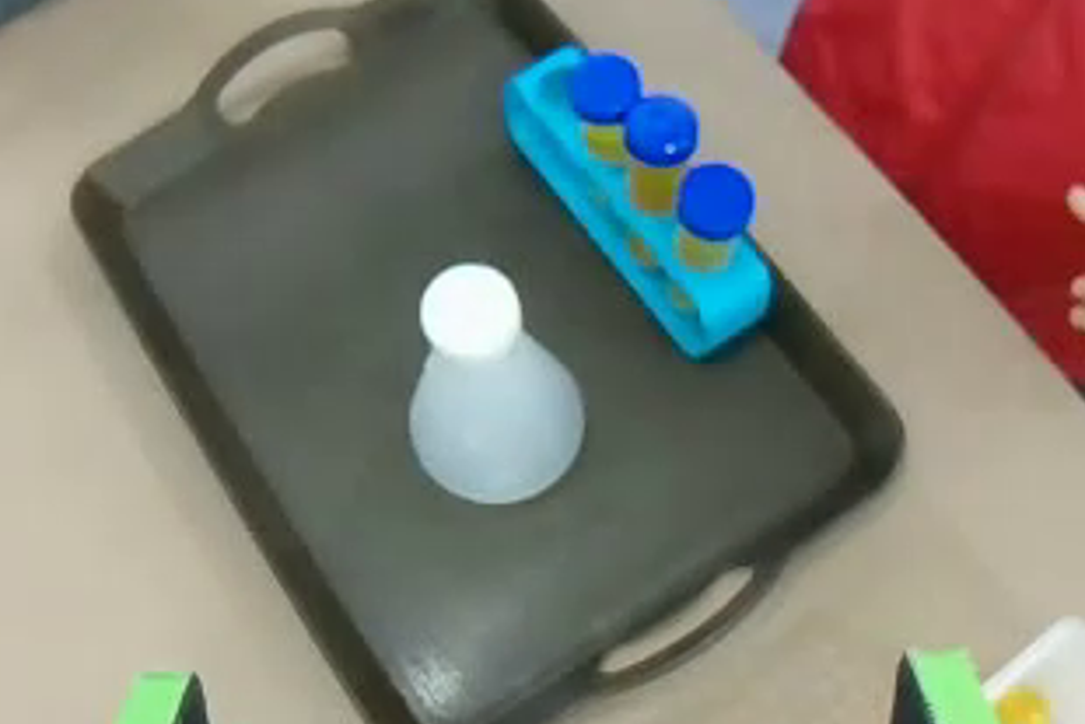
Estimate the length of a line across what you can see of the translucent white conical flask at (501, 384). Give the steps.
Real span ≈ 7.1 cm
Endpoints: (418, 384), (575, 384)
Span in pixels = 575 - 418 = 157 px
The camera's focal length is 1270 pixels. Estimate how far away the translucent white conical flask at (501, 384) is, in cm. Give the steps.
Distance from the camera = focal length * real span / span in pixels = 1270 * 7.1 / 157 = 57.4 cm
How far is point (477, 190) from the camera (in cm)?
68.2
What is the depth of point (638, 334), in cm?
64.0
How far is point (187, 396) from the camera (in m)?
0.619
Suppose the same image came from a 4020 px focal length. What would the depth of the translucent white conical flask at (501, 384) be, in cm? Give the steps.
Distance from the camera = focal length * real span / span in pixels = 4020 * 7.1 / 157 = 181.8 cm
